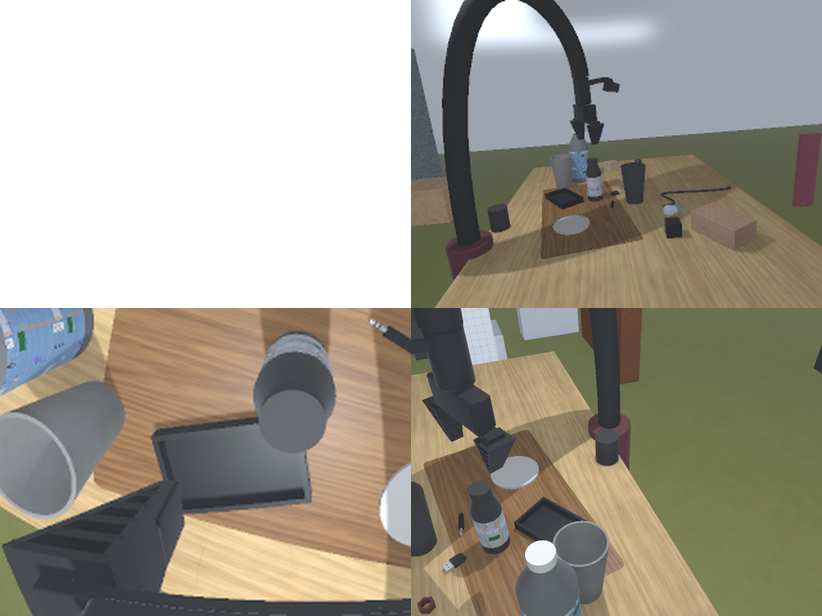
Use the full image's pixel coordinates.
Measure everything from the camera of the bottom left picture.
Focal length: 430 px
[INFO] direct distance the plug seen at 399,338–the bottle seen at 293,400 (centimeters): 13.2
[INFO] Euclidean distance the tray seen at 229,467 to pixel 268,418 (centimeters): 15.1
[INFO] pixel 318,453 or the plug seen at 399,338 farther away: pixel 318,453
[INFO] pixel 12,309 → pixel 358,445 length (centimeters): 25.3
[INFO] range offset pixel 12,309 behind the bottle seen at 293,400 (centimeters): 4.2
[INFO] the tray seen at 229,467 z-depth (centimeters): 33.6
